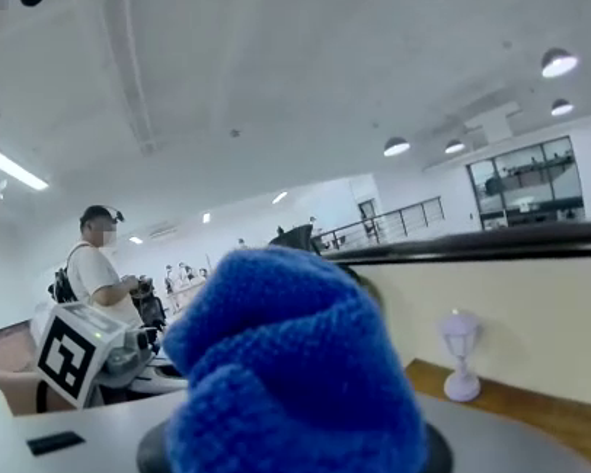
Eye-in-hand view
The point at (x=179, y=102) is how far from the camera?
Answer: ~2.66 meters
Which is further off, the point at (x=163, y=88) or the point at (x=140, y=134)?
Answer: The point at (x=140, y=134)
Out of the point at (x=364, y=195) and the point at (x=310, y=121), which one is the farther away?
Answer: The point at (x=364, y=195)
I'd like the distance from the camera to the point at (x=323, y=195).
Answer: ~5.36 meters
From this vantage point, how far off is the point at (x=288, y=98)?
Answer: ~3.35 meters
